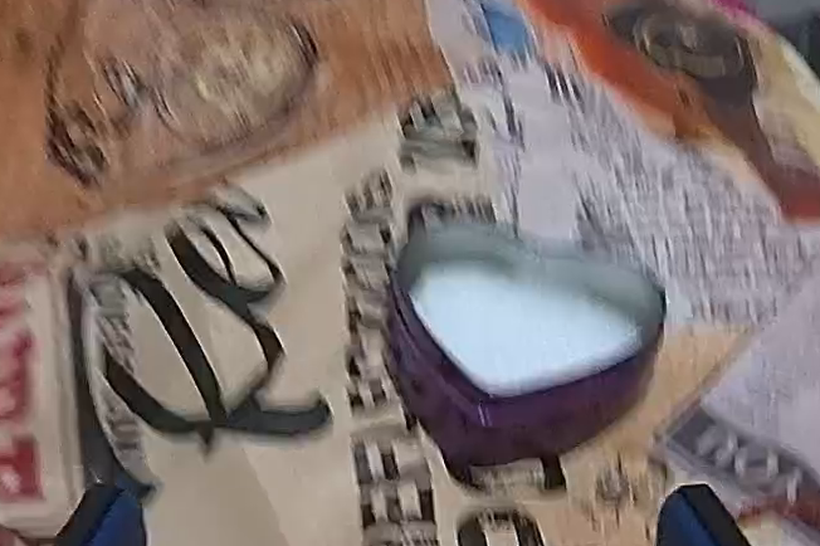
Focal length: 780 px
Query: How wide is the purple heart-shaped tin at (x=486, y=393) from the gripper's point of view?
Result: 9.1 cm.
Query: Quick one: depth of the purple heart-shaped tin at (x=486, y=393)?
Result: 22.5 cm.
